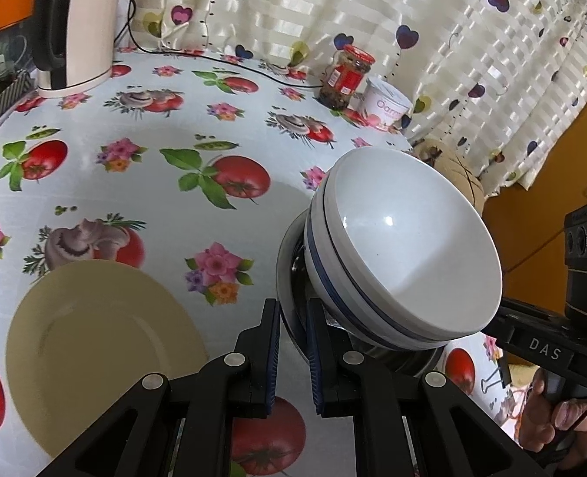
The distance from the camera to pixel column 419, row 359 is 12.6 cm.
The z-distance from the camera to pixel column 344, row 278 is 10.1 cm.
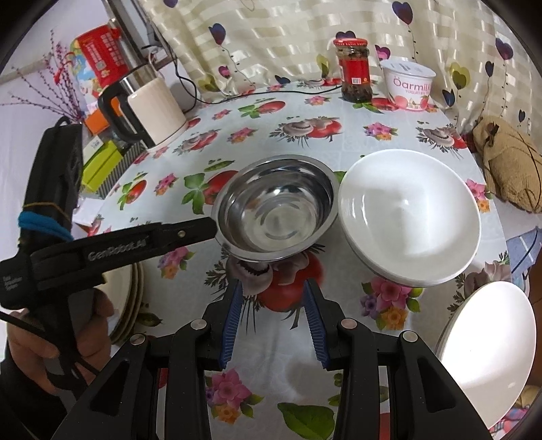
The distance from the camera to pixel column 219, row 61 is 43.9 cm.
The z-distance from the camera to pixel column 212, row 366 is 6.1 cm.
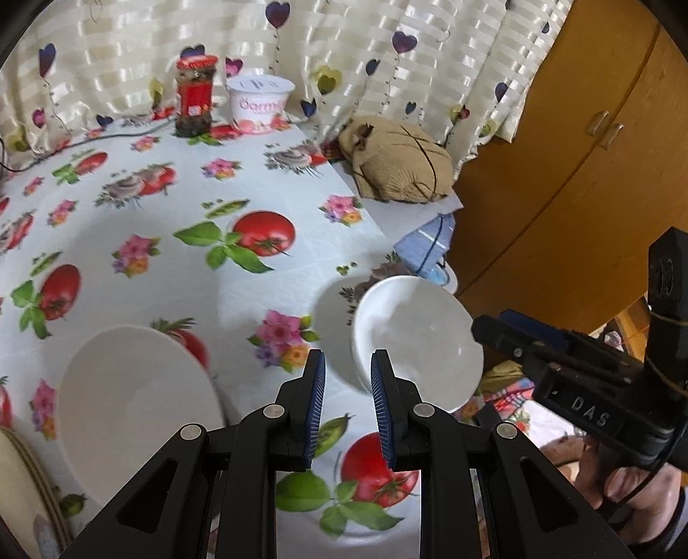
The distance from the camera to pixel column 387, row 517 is 15.3 cm.
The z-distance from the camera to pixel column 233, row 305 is 22.4 cm.
